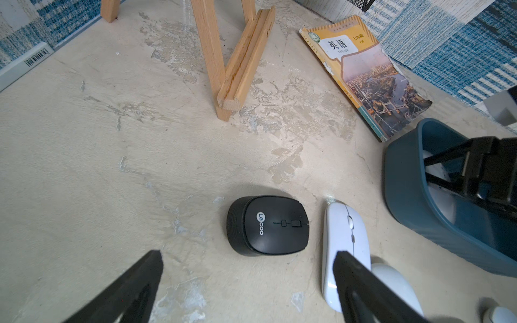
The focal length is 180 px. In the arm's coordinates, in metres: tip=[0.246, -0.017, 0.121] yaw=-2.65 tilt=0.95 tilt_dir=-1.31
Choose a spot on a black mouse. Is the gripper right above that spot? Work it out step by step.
Black mouse: pixel (266, 221)
Going straight down, the gripper lands at: (219, 253)
Error right in the picture ≈ 0.041 m
Error up in the picture ≈ 0.027 m
Picture right, in the arm's axes = (cos(yaw), sin(yaw)) = (cos(-2.65), sin(-2.65)) = (-0.882, -0.472)
Picture up, in the arm's axes = (-sin(yaw), cos(yaw)) = (0.472, -0.882)
Move = error right * picture right + error up * picture up = 0.041 * (-0.882, -0.472) + 0.027 * (0.472, -0.882) = (-0.023, -0.043) m
Target = tip + move = (0.246, -0.017) + (-0.023, -0.043) = (0.223, -0.060) m
Length of the move = sqrt((-0.023)^2 + (-0.043)^2) = 0.049 m
Lined up (within 0.02 m)? 0.049 >= 0.02, so no
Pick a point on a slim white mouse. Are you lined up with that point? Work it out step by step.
Slim white mouse: pixel (345, 236)
Going straight down, the gripper lands at: (219, 253)
Error right in the picture ≈ 0.140 m
Error up in the picture ≈ 0.016 m
Picture right, in the arm's axes = (cos(yaw), sin(yaw)) = (cos(-2.65), sin(-2.65)) = (-0.882, -0.472)
Picture up, in the arm's axes = (-sin(yaw), cos(yaw)) = (0.472, -0.882)
Move = error right * picture right + error up * picture up = 0.140 * (-0.882, -0.472) + 0.016 * (0.472, -0.882) = (-0.116, -0.080) m
Target = tip + move = (0.246, -0.017) + (-0.116, -0.080) = (0.130, -0.097) m
Length of the move = sqrt((-0.116)^2 + (-0.080)^2) = 0.141 m
Lined up (within 0.02 m)? 0.141 >= 0.02, so no
